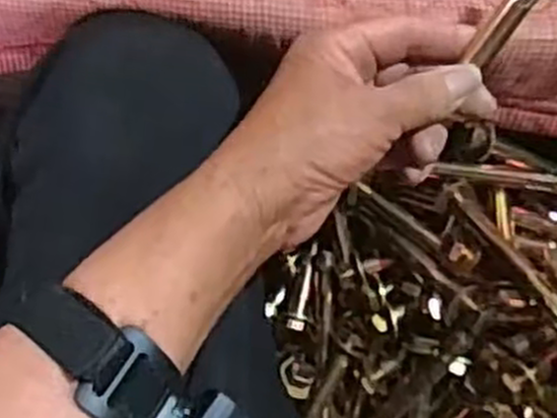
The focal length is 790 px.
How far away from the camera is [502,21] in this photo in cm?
36.8

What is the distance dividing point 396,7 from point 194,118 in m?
0.120

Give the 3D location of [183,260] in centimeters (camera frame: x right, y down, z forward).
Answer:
(-3.9, 2.0, 31.8)

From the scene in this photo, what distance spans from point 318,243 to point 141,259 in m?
0.243

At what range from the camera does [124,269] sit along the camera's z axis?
0.314 m

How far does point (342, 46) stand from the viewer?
14.27 inches

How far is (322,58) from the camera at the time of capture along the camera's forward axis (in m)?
0.355

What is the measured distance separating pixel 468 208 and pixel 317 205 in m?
0.158

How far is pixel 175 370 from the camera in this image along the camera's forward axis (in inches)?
12.32

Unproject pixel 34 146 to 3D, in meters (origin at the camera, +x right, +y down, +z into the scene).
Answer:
(-0.124, -0.032, 0.386)

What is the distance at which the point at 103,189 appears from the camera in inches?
14.38

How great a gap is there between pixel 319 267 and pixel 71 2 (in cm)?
24.2

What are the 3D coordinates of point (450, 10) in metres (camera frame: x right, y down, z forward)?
(0.084, -0.102, 0.417)

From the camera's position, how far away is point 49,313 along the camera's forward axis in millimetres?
298

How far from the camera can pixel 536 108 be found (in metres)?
0.464

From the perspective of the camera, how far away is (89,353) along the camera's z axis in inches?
11.31
